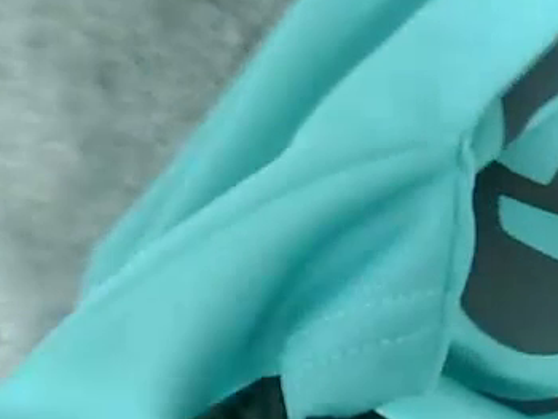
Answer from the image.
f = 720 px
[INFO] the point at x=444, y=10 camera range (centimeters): 12
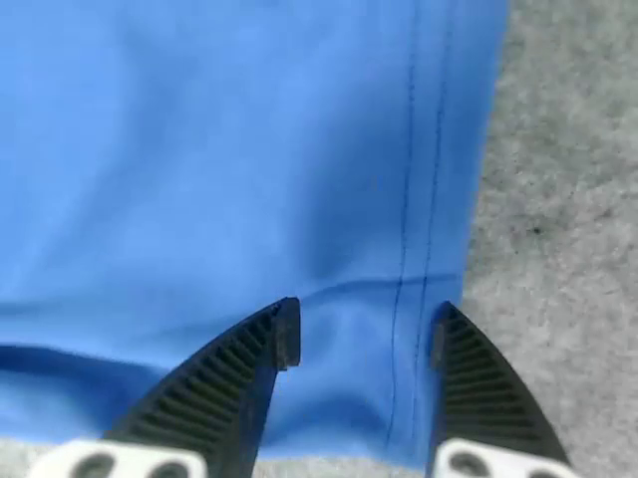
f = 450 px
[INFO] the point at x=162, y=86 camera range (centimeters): 11
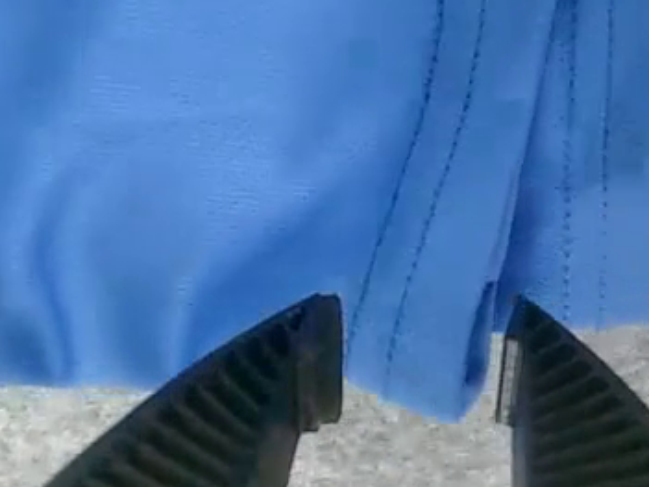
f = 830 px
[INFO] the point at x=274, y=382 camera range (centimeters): 11
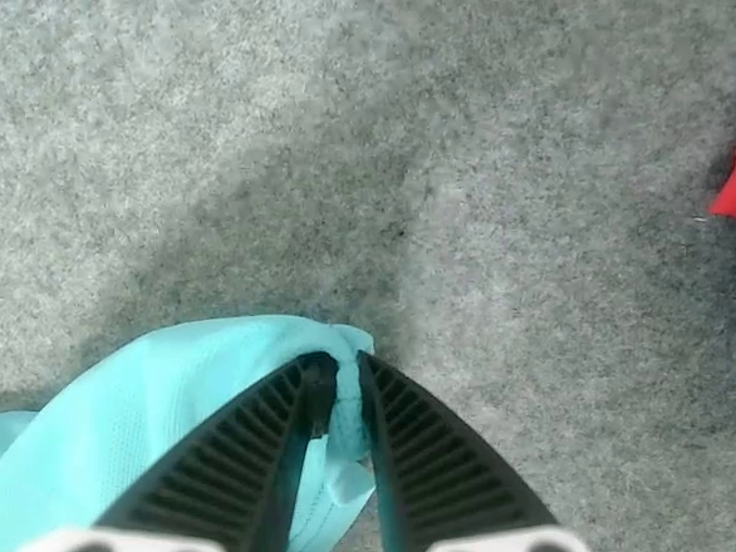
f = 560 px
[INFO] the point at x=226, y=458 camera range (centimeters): 10
